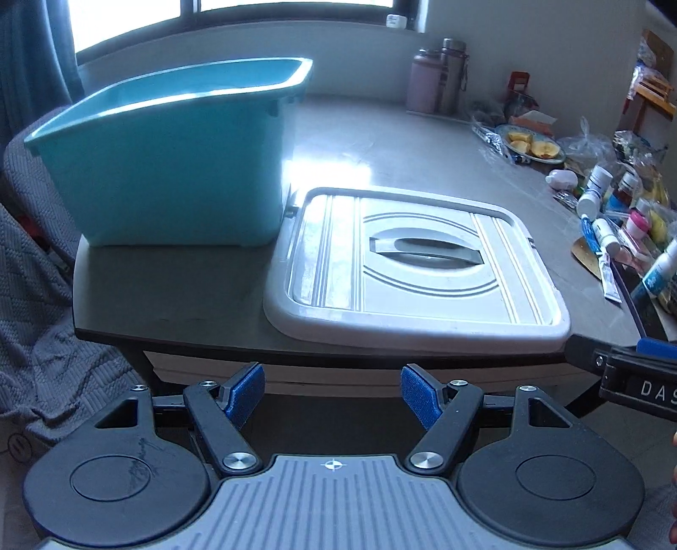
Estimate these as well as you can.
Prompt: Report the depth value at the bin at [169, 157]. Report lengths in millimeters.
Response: Roughly 236 mm.

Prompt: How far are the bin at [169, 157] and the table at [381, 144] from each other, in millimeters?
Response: Roughly 440 mm.

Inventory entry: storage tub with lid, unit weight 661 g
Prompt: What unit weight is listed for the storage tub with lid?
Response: 661 g

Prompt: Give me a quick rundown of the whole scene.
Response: A gripper with blue pads faces a grey table by a window, with a teal plastic tub and a pale lid with a handle near the front edge. Two flasks stand at the back, and the right side is cluttered with a plate of yellow food, bottles, tubes and plastic bags. Grey quilted fabric and a blue curtain are on the left.

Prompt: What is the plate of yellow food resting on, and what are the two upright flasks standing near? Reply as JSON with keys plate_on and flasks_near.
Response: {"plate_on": "table", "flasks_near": "window"}

